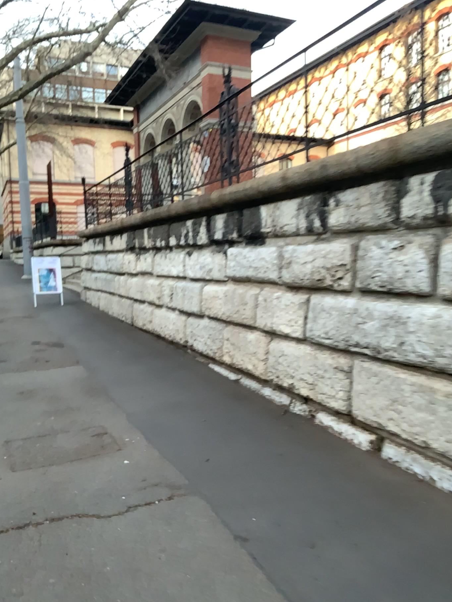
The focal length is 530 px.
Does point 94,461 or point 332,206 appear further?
point 332,206

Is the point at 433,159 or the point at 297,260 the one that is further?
the point at 297,260

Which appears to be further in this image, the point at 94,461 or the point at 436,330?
the point at 94,461

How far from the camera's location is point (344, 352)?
13.0 feet

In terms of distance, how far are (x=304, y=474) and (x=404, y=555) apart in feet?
3.02

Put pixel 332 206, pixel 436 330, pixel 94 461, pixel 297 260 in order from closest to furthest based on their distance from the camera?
pixel 436 330 → pixel 94 461 → pixel 332 206 → pixel 297 260

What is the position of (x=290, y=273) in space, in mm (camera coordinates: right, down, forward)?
(567, -246, 4681)

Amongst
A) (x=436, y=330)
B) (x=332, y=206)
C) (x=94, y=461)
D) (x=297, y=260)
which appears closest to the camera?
(x=436, y=330)

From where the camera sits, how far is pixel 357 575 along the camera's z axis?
2.30m

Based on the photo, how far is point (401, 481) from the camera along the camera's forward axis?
316 cm

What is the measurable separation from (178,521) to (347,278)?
2.17 metres

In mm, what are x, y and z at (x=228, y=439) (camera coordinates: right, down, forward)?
(16, 1015, 3899)

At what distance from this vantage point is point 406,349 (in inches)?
133

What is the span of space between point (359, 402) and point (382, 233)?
121cm

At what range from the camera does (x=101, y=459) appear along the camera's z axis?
3500 millimetres

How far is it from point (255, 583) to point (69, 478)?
1.43 m

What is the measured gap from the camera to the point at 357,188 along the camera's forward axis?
155 inches

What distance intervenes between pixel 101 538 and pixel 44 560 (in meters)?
0.28

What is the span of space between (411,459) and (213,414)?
5.65 feet

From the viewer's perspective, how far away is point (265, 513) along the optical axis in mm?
2811

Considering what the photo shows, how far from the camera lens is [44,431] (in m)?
4.05

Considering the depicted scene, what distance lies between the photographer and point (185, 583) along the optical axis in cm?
225

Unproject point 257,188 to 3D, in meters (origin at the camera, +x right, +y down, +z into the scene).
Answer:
(0.30, -1.04, 4.90)
